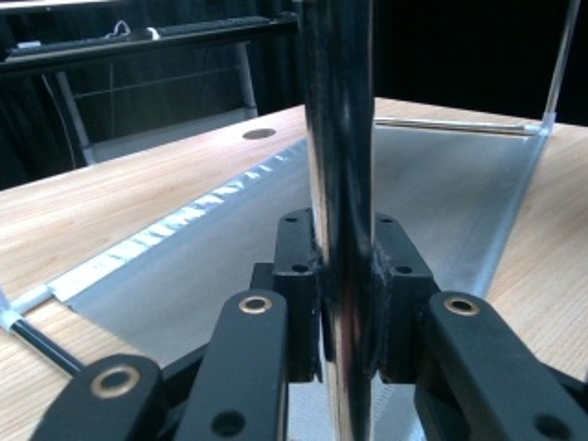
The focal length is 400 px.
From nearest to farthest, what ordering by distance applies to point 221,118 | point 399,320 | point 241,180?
1. point 399,320
2. point 241,180
3. point 221,118

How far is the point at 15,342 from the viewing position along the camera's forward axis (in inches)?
9.67

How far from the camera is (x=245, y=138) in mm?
580

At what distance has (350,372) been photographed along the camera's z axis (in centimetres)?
8.2

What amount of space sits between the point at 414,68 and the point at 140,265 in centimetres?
139.2

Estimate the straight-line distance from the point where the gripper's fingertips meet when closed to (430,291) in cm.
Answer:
3.9

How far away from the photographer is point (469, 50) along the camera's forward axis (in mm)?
1241

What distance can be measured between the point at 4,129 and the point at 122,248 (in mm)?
1343

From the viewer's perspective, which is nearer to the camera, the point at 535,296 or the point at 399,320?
the point at 399,320

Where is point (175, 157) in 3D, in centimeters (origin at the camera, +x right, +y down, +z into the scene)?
(-16.0, -8.6, 53.8)

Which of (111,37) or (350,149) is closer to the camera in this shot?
(350,149)

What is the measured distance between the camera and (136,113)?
1.735 metres

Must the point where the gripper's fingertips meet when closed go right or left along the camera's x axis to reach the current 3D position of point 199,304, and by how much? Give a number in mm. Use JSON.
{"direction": "left", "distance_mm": 73}

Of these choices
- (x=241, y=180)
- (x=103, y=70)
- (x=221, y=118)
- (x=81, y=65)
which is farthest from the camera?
(x=221, y=118)

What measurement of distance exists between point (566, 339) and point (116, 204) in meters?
0.398

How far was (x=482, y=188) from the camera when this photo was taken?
0.371 meters

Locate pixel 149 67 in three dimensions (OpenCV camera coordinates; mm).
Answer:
(-620, -660, 1704)

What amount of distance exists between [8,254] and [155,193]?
143 mm

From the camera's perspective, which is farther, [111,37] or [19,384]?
[111,37]

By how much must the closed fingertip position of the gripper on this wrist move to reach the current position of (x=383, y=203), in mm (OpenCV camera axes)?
(70, -23, 250)

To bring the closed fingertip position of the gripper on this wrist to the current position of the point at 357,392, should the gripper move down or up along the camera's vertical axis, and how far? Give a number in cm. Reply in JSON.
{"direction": "down", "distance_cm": 3.0}

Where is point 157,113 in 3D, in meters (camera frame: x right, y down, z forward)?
(-0.613, -0.482, 1.779)

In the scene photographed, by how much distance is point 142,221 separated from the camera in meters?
0.376

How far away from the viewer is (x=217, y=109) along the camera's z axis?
1.892m

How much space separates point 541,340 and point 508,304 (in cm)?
3.0

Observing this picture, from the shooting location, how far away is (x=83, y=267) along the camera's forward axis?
313mm

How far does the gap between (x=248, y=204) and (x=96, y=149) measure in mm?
1469
